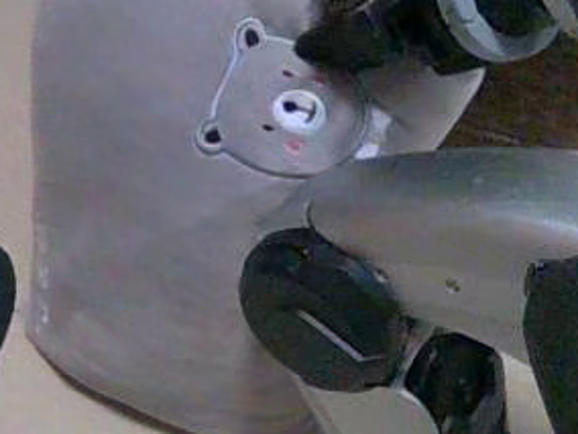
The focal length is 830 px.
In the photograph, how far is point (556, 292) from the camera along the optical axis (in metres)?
0.098

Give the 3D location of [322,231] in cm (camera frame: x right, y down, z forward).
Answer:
(1.5, 0.6, 38.2)

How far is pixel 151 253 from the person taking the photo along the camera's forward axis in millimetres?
497

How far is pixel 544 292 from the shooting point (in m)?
0.101

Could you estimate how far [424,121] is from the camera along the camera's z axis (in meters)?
0.441

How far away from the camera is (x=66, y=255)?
55.3 centimetres

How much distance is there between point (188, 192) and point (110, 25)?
0.099 meters

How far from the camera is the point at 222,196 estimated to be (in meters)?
0.451

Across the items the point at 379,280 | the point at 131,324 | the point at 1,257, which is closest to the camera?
the point at 1,257

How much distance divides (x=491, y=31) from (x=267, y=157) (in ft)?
0.454

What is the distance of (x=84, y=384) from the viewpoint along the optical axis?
24.99 inches

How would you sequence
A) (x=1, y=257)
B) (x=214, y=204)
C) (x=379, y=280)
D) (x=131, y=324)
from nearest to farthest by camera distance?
1. (x=1, y=257)
2. (x=379, y=280)
3. (x=214, y=204)
4. (x=131, y=324)

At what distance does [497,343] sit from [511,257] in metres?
0.051

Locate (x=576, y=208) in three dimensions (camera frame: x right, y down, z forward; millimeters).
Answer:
(101, -3, 309)

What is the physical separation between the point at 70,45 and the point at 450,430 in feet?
0.934

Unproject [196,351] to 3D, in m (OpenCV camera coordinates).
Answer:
(-0.062, 0.090, 0.559)

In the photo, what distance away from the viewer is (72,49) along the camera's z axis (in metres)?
0.450

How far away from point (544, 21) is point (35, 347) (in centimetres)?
48.1

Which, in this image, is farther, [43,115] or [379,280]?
[43,115]

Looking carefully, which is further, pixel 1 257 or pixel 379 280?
pixel 379 280

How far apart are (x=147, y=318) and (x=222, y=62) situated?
0.206 metres

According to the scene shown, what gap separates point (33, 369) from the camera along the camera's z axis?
25.50 inches

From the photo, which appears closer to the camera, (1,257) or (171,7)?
(1,257)
